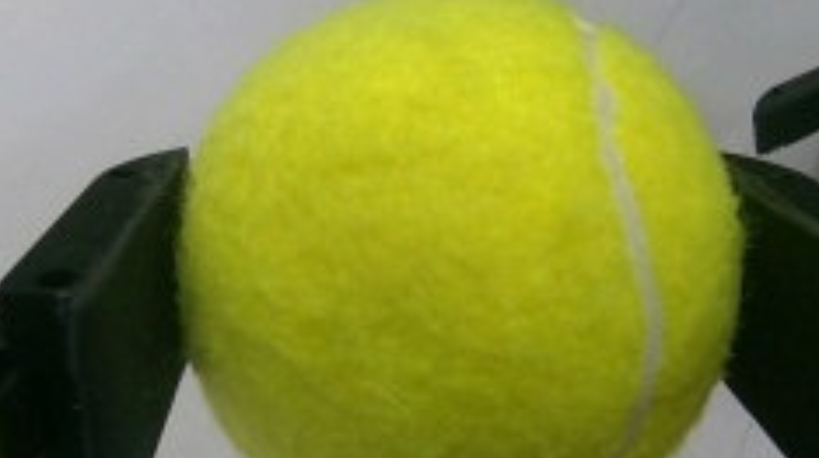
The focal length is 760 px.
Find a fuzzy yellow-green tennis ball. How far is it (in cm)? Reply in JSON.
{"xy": [460, 242], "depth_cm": 7.6}
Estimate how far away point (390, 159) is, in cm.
7.8
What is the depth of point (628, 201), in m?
0.08
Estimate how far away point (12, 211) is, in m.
0.25
